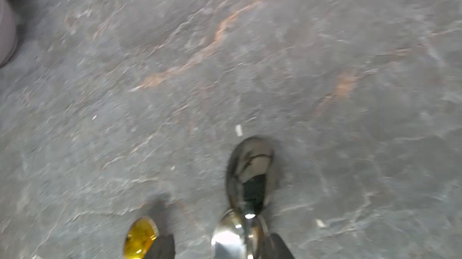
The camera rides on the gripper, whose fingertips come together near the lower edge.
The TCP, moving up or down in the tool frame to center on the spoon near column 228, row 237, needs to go 80 mm down.
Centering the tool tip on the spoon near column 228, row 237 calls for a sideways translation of 7 mm right.
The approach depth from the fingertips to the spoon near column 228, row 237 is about 65 mm.
